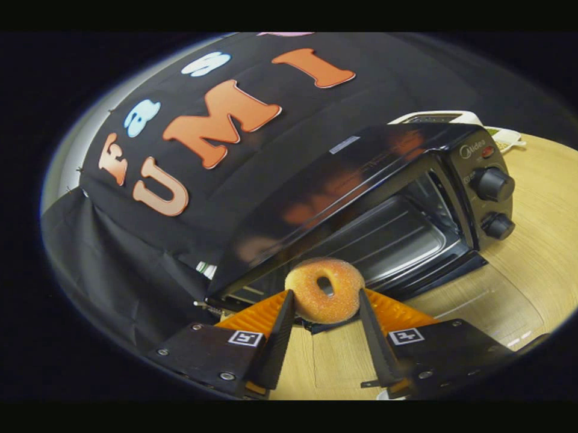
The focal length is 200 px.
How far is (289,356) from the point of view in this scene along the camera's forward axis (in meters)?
0.27

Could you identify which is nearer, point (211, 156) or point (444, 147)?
point (444, 147)

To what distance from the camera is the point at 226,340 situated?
2.66 inches

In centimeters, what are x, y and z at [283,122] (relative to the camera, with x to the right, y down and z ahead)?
(-3.5, -37.8, 62.5)

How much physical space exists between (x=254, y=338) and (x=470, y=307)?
0.760 feet

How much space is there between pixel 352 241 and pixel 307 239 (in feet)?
0.52

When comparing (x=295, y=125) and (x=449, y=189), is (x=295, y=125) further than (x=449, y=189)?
Yes

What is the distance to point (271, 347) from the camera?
0.238ft

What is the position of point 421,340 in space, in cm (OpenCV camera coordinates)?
(5.2, 6.0, 5.1)

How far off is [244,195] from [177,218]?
40.0 cm

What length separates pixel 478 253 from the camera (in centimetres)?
15.2

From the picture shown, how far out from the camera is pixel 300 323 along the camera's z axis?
270mm

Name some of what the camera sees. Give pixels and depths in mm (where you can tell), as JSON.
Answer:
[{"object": "light wooden table", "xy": [544, 240]}, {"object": "white appliance", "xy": [448, 116]}, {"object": "sugared doughnut", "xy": [324, 290]}, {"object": "black toaster oven", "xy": [369, 204], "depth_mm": 146}]

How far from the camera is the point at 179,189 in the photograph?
2.577 feet

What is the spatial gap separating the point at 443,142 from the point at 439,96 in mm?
774

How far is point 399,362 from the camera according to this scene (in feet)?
0.14

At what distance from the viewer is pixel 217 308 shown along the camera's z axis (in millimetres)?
223

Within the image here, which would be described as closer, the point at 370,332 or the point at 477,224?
the point at 370,332
